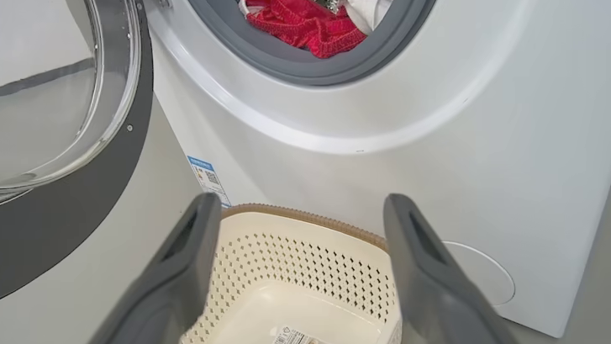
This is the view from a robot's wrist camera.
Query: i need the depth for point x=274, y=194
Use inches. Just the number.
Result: 24.5
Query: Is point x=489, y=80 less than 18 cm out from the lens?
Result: no
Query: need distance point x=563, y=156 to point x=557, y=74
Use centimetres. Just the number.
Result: 7.0
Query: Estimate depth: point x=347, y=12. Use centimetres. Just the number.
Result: 46.5
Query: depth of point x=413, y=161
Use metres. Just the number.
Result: 0.420
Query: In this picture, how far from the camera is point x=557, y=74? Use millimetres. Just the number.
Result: 295
